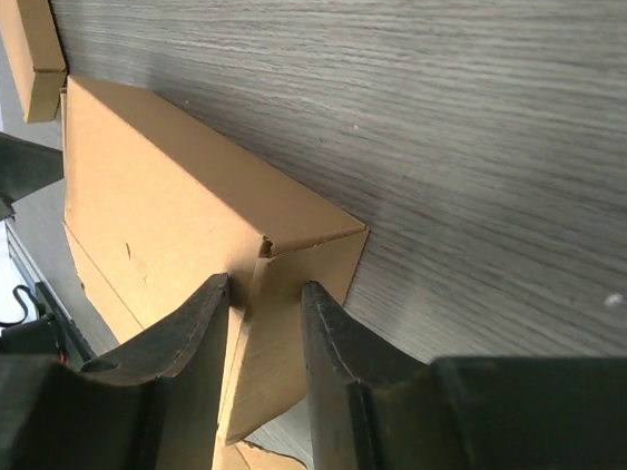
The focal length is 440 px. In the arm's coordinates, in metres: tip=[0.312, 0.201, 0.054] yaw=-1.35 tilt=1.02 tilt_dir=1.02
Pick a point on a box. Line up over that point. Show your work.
Box: pixel (170, 205)
Where the gripper would land: (264, 286)
Gap right in the image ≈ -0.046 m
Gap up in the image ≈ 0.024 m
Image right, in the arm's axes = (cos(yaw), sin(yaw)) = (cos(-1.35), sin(-1.35)) = (0.219, -0.976)
Image up, in the arm's axes = (-sin(yaw), cos(yaw)) = (0.976, 0.219)
Move = gap right × image right + gap up × image up = -0.046 × (0.219, -0.976) + 0.024 × (0.976, 0.219) = (0.013, 0.050) m
New position = tip + move = (0.312, 0.201) + (0.013, 0.050) = (0.325, 0.251) m
Length of the move = √(0.013² + 0.050²) = 0.052 m
Lined up already (within 0.02 m)? 0.052 ≥ 0.02, so no
